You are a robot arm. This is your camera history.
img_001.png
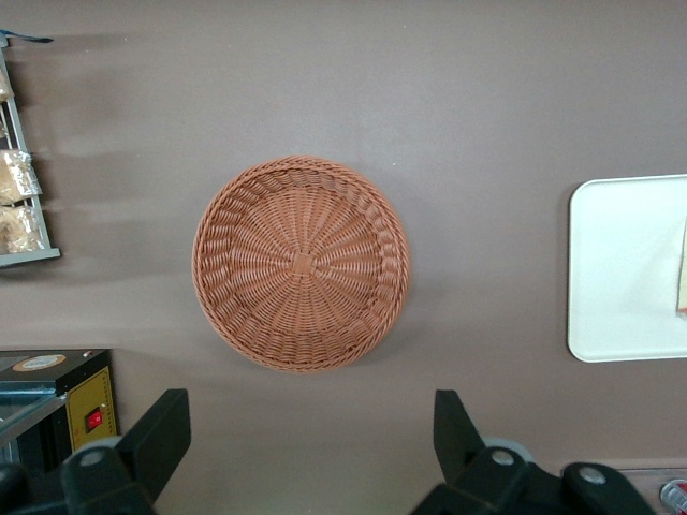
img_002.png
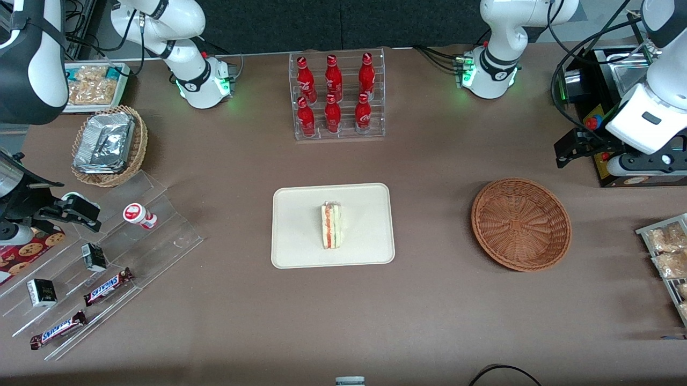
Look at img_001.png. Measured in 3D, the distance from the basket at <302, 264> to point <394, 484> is 37.5 centimetres.
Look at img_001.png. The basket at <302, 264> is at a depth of 60.1 centimetres.
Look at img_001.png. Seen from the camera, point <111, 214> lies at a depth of 60.5 centimetres.
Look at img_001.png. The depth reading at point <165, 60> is 57.4 centimetres.
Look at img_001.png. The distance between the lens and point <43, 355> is 60.4 centimetres.
